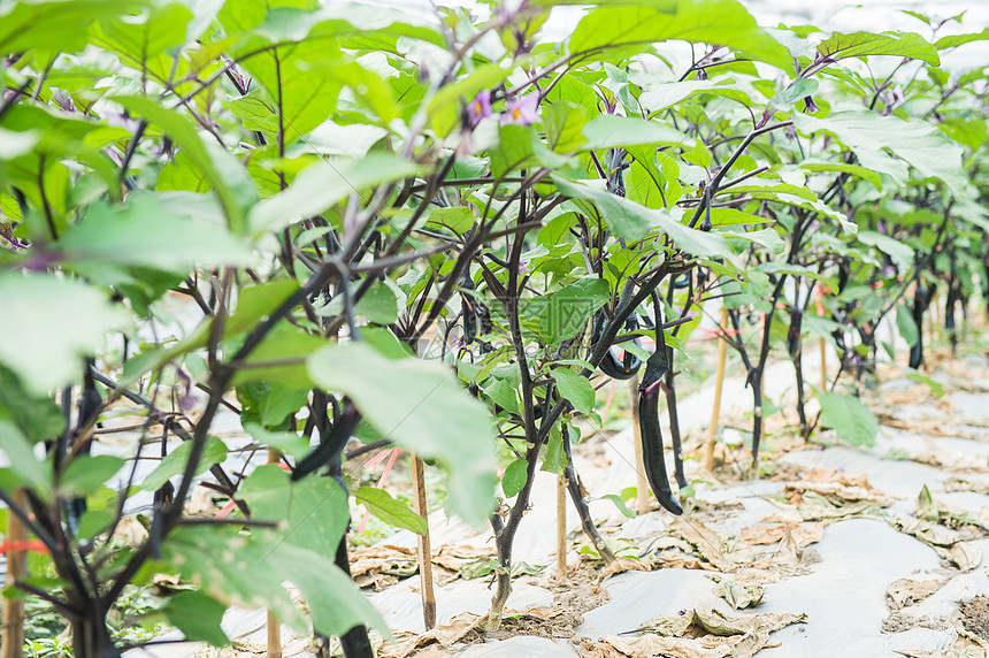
Query: So how far away from us is the bamboo stake at 423,544 in this picture?
Result: 1.28 meters.
Query: So how far away from us is the long curved eggplant at 652,426 in this picture?
Result: 1.50 meters.
Query: Measure the long curved eggplant at 652,426 for me, longest side.
Result: 0.29 meters.
Query: What's the long curved eggplant at 652,426's width?
Result: 0.03 meters.
Query: Would a ruler show the bamboo stake at 423,544 as wider than 0.03 meters? Write 1 for yes and 0 for no.
Result: 0
